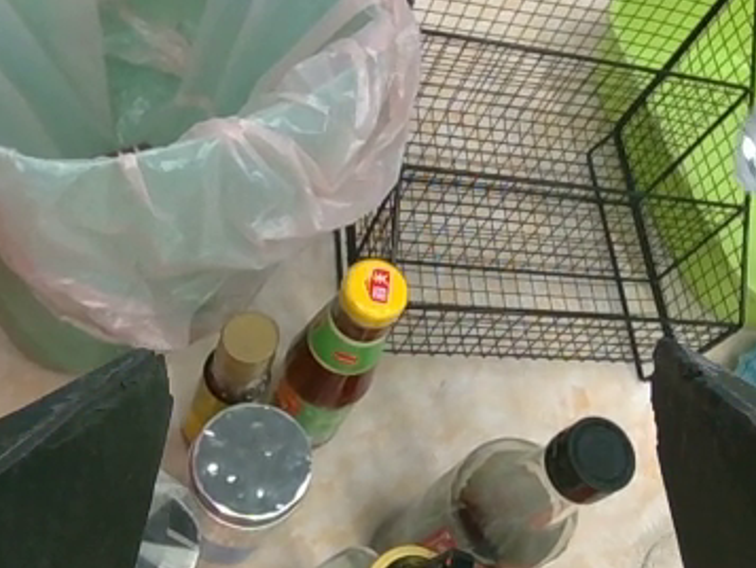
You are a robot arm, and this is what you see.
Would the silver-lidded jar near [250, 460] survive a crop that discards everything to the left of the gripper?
No
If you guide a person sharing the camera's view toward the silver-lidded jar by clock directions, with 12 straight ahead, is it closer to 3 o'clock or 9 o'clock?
9 o'clock
